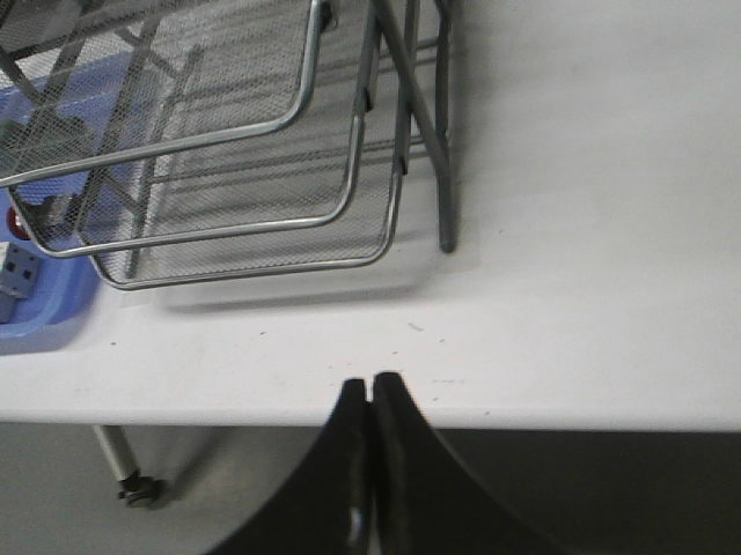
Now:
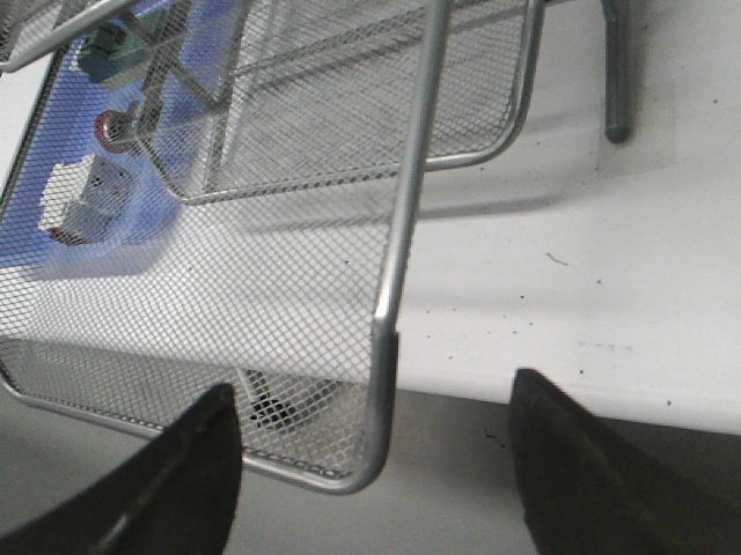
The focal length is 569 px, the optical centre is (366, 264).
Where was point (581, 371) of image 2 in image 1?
[435, 399]
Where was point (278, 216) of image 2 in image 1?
[198, 300]
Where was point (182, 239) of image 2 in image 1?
[103, 319]
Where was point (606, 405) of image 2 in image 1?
[448, 418]
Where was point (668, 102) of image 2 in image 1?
[475, 229]
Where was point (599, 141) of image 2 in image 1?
[436, 251]
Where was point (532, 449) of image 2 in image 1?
on the gripper
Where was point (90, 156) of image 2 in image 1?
[5, 243]
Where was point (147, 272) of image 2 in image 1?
[66, 347]
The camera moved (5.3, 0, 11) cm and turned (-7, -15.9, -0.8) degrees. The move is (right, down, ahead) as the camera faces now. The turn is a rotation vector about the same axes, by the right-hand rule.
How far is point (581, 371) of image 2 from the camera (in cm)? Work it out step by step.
In image 1: (435, 399)
Lens distortion: small
Without the rotation = (435, 399) rotated by (7, 15.9, 0.8) degrees = (600, 336)
Disparity in y = 336 − 371 = -35 px
Pixels from centre = 336 − 264 = 72 px
Depth = (focal length × move down − pixels from centre × move ahead) ÷ disparity = (569 × 0 − 72 × 11) ÷ (-35) = (0 − 792) ÷ (-35) = -792 ÷ (-35) = 22.6 cm
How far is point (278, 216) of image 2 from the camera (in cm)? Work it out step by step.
In image 1: (198, 300)
Lens distortion: small
Without the rotation = (198, 300) rotated by (7, 15.9, 0.8) degrees = (361, 229)
Disparity in x = 361 − 278 = 83 px
Pixels from centre = 361 − 366 = -5 px
Depth = (focal length × move right − pixels from centre × move ahead) ÷ disparity = (569 × 5.3 − (-5) × 11) ÷ 83 = (3015.7 − (-55)) ÷ 83 = 3070.7 ÷ 83 = 37.0 cm
